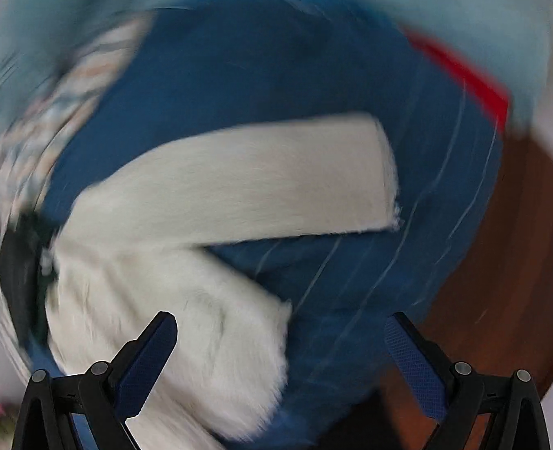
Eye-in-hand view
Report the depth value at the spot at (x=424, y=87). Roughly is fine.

It's roughly 25 centimeters from the lens.

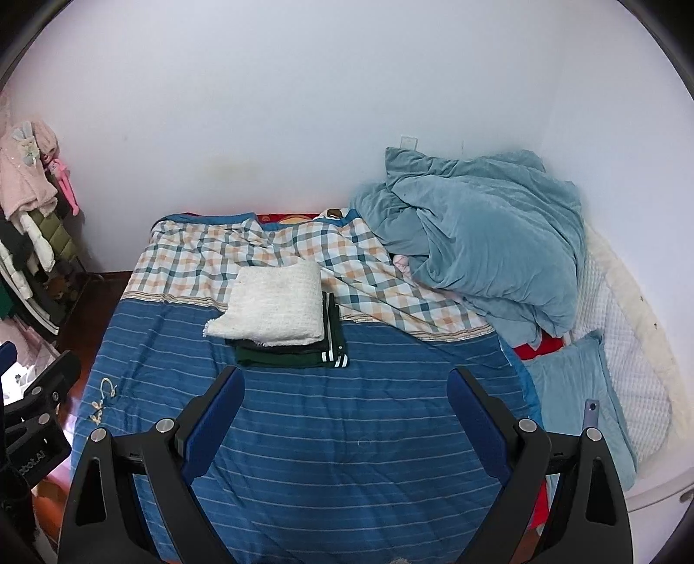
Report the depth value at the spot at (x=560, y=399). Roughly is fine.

It's roughly 59 centimeters from the lens.

